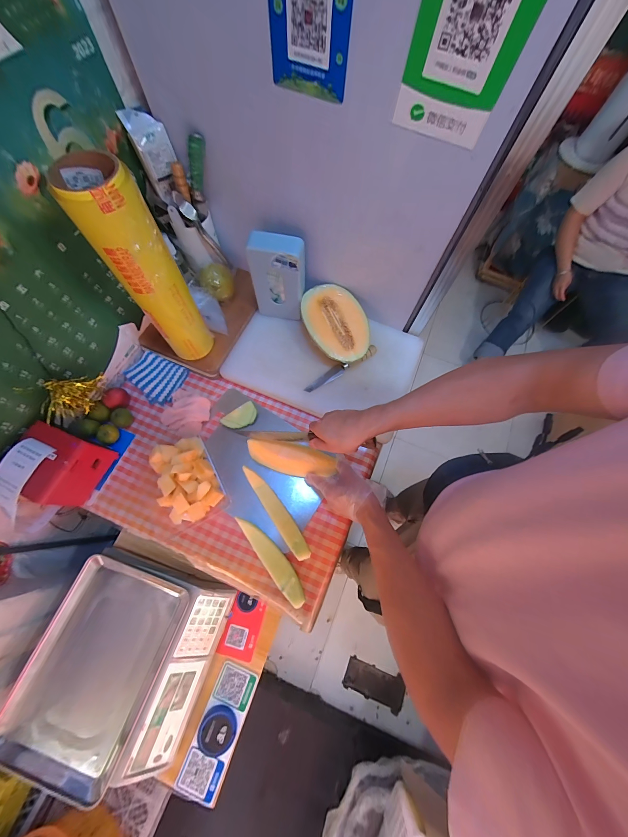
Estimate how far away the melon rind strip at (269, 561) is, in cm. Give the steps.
Edges: (242, 519), (298, 609)
True size ≈ 21.0 cm
Size in pixels = √((298 − 242)² + (609 − 519)²) = 106 px
Focal length ≈ 280 px
Depth = focal length × true size / size in pixels = 280 × 21.0 / 106 = 55.5 cm
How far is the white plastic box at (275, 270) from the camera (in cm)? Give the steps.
Edges: (275, 233), (275, 317)
True size ≈ 19.7 cm
Size in pixels = 317 − 233 = 84 px
Depth = focal length × true size / size in pixels = 280 × 19.7 / 84 = 65.7 cm
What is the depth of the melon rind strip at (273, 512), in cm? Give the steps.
Edges: (244, 465), (303, 561)
True size ≈ 23.1 cm
Size in pixels = √((303 − 244)² + (561 − 465)²) = 113 px
Depth = focal length × true size / size in pixels = 280 × 23.1 / 113 = 57.2 cm
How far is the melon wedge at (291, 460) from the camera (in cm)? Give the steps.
Edges: (248, 451), (337, 466)
True size ≈ 19.3 cm
Size in pixels = √((337 − 248)² + (466 − 451)²) = 90 px
Depth = focal length × true size / size in pixels = 280 × 19.3 / 90 = 60.0 cm
